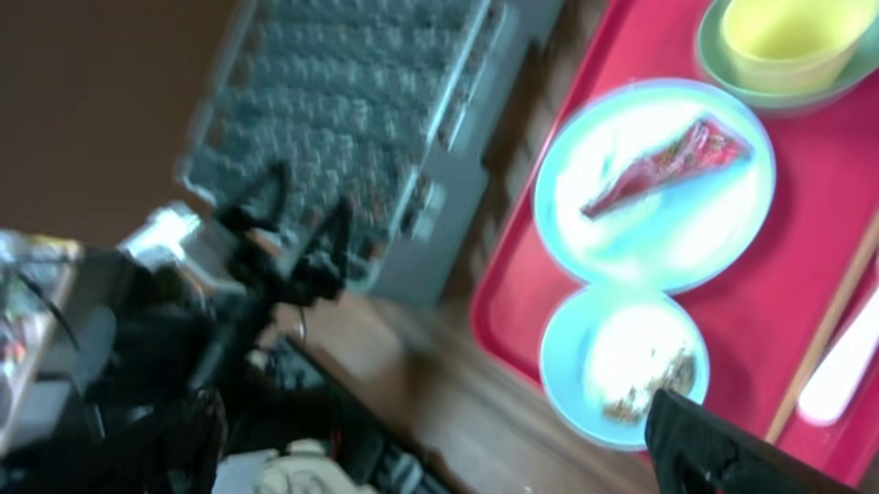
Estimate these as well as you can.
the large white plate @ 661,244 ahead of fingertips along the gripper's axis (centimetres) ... 26.7
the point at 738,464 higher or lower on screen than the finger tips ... lower
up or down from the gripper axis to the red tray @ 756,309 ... down
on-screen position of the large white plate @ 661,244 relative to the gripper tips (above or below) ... above
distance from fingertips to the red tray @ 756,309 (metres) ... 0.332
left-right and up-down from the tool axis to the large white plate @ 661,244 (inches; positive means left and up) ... [-7.3, -3.2]
